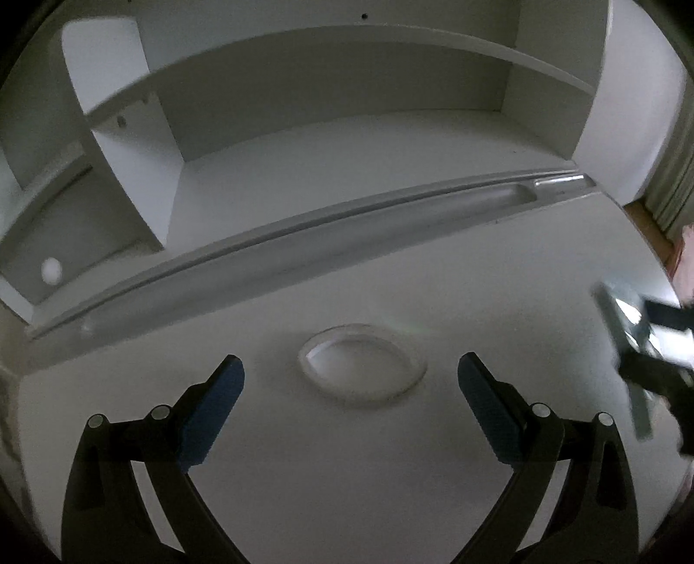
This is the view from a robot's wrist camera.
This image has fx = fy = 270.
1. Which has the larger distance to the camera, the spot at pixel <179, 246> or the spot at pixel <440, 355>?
The spot at pixel <179, 246> is further away.
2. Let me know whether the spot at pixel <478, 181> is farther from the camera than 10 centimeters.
Yes
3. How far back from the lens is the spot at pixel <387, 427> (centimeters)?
About 11 centimeters from the camera.
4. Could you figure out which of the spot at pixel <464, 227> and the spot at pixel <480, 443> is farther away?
My answer is the spot at pixel <464, 227>.
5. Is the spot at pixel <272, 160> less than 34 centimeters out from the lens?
Yes
